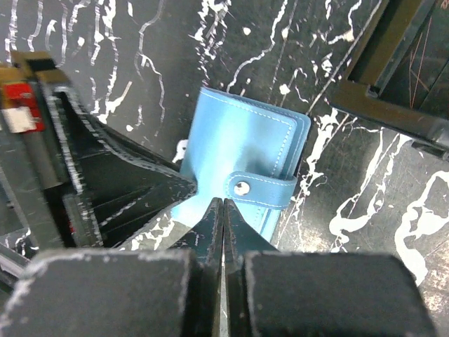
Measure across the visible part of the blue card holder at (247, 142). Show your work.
True size ≈ 8.0 cm
Opposite edges: (185, 153), (296, 182)
Apparent size = √((296 - 185)² + (182 - 153)²) = 115 px
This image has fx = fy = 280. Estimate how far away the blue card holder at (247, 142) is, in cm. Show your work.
Distance = focal length · true size / apparent size = 280 · 8.0 / 115 = 19.5 cm
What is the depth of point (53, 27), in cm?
25.3
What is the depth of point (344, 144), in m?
0.179
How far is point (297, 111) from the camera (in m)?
0.186
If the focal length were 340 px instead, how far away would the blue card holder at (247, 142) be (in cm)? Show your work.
Distance = focal length · true size / apparent size = 340 · 8.0 / 115 = 23.7 cm
